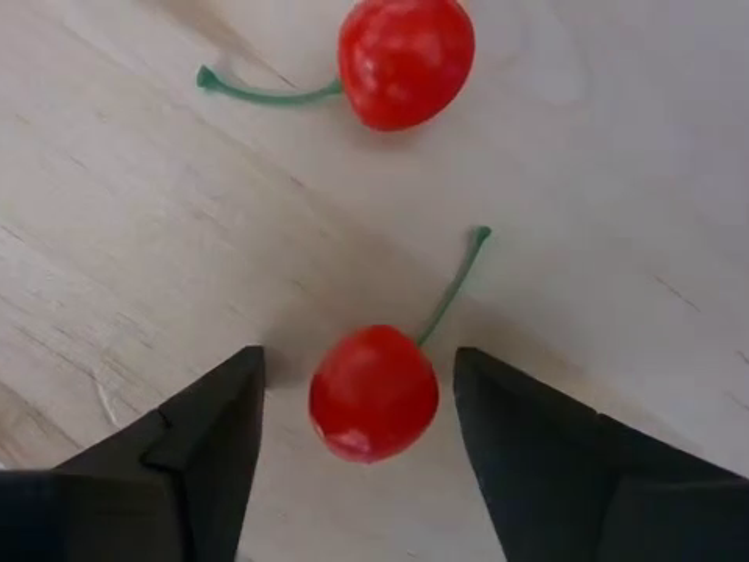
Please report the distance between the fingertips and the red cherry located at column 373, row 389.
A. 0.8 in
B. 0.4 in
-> A
